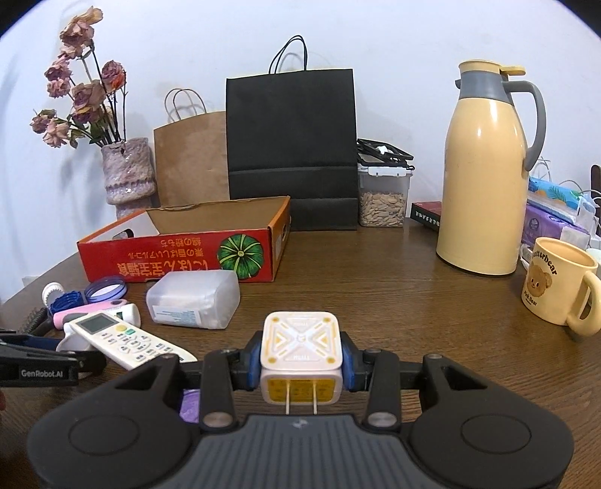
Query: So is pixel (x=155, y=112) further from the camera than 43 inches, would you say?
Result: No
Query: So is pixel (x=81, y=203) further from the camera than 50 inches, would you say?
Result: No
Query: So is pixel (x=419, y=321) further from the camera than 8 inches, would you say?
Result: Yes
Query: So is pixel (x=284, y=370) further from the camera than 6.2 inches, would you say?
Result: No
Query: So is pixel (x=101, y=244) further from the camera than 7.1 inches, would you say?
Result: Yes
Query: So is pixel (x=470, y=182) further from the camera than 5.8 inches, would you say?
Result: Yes
